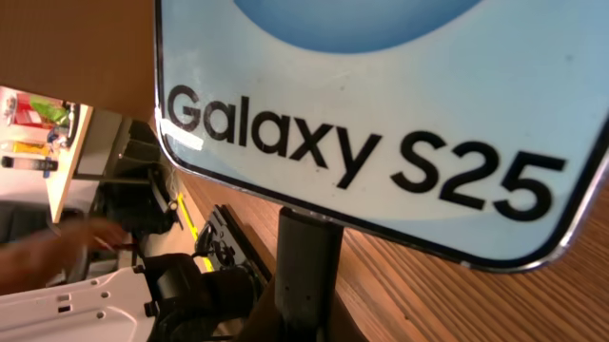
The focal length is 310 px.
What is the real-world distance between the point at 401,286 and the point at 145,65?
68.5 cm

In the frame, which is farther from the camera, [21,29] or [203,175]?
[21,29]

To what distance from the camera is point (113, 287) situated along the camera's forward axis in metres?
0.286

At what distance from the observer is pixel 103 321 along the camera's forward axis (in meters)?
0.263

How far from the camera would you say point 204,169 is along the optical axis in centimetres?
6.2

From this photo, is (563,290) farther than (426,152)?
Yes

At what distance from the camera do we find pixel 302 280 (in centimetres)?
6.5

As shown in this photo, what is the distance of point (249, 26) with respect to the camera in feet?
0.163

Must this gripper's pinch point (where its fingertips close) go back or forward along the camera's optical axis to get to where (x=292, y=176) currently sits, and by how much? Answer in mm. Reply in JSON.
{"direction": "back", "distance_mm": 42}

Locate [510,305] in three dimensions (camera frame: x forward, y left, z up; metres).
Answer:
(0.242, -0.166, -0.107)

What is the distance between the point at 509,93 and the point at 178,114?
5.5 cm

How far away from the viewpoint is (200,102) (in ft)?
0.189

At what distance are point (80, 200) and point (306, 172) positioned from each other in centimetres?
276.3

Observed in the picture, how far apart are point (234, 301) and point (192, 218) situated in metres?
1.832

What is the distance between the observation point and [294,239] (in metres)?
0.062

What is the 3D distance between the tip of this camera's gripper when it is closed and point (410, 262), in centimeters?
23.6

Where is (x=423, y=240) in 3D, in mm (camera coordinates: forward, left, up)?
(46, -18, -11)

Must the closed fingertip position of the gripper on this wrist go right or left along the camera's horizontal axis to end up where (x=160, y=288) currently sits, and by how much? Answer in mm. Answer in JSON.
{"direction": "left", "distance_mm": 143}

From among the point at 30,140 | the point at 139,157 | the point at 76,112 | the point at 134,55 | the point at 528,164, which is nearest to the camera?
the point at 528,164

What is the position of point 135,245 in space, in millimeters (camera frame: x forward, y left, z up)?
(2511, 1358, -619)

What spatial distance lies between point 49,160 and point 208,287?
2045 millimetres

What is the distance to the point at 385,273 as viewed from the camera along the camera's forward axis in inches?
12.37

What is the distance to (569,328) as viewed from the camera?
21.8 centimetres

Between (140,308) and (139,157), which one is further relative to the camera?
(139,157)

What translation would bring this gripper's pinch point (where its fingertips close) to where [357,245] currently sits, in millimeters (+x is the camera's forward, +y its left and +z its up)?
(245, -62, -48)

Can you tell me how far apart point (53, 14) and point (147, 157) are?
1.998 m

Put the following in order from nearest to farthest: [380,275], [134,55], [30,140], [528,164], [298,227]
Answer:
[528,164] → [298,227] → [380,275] → [134,55] → [30,140]
